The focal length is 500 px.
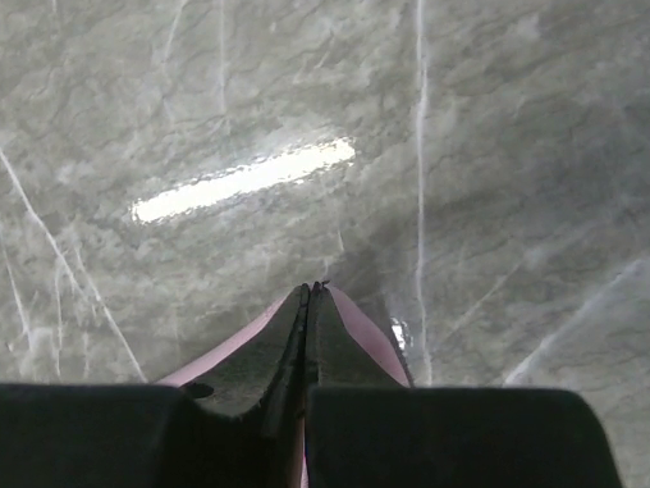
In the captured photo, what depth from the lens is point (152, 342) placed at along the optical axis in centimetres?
23.6

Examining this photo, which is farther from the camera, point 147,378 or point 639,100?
point 147,378

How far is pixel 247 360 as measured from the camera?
91 millimetres

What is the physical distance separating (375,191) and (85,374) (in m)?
0.17

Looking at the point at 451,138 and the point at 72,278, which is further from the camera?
the point at 72,278

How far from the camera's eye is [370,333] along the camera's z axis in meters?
0.20

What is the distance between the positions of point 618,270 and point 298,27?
0.479ft

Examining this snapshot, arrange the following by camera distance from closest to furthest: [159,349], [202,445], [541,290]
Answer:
[202,445] < [541,290] < [159,349]

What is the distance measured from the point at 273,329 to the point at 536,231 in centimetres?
11.8

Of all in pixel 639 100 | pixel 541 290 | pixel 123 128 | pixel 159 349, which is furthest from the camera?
pixel 159 349

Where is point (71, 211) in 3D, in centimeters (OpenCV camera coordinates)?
(-11.6, -1.5, 22.8)

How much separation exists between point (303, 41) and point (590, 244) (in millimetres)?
128

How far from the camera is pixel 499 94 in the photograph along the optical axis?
0.17m

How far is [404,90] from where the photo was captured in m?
0.18

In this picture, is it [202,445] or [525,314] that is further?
[525,314]

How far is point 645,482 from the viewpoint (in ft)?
0.65

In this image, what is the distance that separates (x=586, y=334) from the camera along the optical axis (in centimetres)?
18.8

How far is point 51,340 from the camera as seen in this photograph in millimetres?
251

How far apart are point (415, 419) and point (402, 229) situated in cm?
16.4

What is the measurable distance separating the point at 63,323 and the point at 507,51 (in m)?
0.23

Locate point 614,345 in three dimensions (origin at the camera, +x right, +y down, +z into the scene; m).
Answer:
(0.108, 0.038, 0.187)

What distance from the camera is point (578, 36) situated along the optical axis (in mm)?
163

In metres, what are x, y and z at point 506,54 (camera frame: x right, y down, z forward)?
(0.062, -0.065, 0.170)
